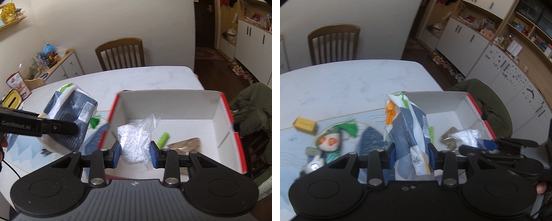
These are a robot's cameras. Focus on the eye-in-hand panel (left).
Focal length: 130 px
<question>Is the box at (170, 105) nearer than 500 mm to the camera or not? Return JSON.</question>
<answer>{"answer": true}</answer>
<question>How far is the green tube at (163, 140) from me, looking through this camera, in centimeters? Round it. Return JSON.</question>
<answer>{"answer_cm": 32}</answer>
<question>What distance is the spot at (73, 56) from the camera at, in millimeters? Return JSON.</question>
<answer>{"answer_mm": 1153}</answer>
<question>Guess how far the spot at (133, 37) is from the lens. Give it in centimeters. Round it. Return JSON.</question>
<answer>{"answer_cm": 100}</answer>
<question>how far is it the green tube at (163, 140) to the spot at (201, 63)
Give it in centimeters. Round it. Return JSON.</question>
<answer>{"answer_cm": 221}</answer>
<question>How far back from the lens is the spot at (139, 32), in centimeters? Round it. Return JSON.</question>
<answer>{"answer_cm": 103}</answer>
